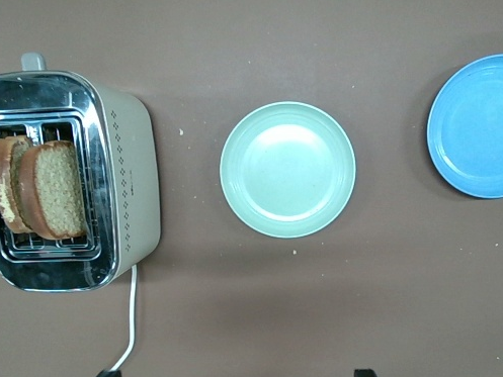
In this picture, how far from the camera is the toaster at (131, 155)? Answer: 49.4 cm
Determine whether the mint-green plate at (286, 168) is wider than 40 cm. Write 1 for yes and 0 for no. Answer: 0
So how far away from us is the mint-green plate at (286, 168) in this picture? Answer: 59.0 cm
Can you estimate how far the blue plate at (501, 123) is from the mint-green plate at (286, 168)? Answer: 31.4 cm
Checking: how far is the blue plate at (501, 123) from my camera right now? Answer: 55.8 cm
